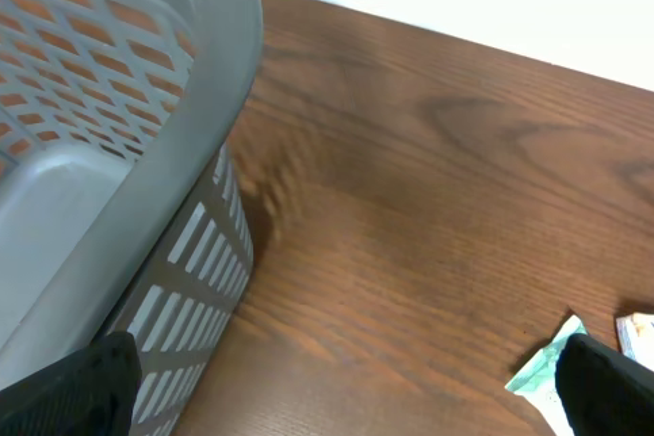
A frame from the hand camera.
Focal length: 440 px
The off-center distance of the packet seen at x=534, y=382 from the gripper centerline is 154 mm to the right.
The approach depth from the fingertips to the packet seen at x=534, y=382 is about 183 mm.
